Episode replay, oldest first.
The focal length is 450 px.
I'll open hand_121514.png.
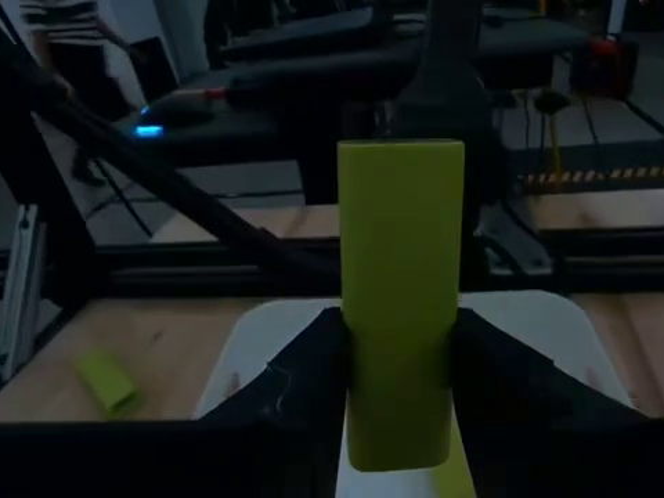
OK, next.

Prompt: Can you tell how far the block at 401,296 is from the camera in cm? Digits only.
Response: 9.3

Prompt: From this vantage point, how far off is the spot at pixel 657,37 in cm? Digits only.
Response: 400.1

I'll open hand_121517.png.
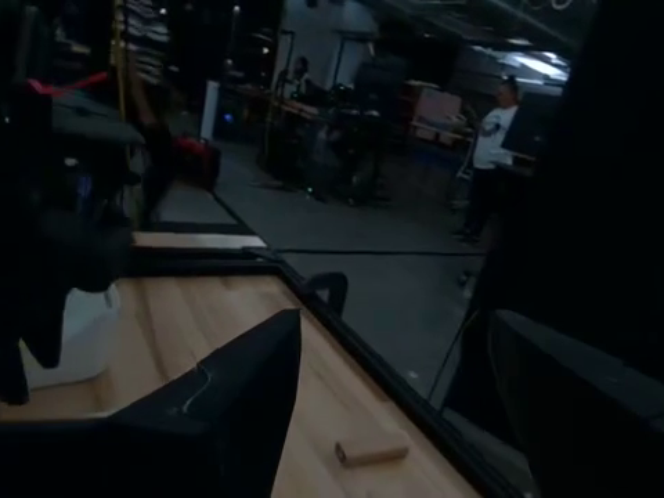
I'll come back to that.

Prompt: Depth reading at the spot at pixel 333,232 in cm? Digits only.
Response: 420.2

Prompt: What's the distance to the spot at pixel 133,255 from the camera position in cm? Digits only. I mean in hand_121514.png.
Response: 49.2

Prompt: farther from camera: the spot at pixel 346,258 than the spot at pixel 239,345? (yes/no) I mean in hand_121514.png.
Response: No

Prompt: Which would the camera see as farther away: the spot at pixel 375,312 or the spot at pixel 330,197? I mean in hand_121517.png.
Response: spot at pixel 330,197

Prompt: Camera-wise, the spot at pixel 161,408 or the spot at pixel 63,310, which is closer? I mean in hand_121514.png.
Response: spot at pixel 161,408

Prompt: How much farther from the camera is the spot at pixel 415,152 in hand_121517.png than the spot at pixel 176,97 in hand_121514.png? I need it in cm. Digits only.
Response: 465.3

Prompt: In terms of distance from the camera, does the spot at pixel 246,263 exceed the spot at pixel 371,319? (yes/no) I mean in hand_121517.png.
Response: No

